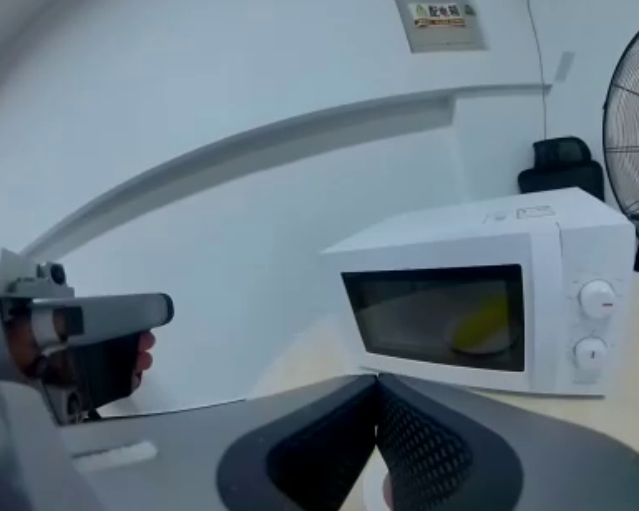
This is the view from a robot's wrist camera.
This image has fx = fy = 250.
closer one? the surface at x=307, y=317 / the surface at x=278, y=65
the surface at x=278, y=65
closer one? the surface at x=468, y=304 / the surface at x=468, y=135
the surface at x=468, y=304
closer one? the surface at x=540, y=367 / the surface at x=414, y=364
the surface at x=540, y=367
How far is the surface at x=555, y=369 from where the picture was taken (mm)? A rough figure will do.
207 millimetres
What is the distance between the surface at x=555, y=369 and the surface at x=540, y=367, measured point to point (mm)? A rough figure will do.
20 millimetres
how far the surface at x=468, y=304 from the surface at x=468, y=135
(Unit: mm) A rough figure will do.
1147 millimetres
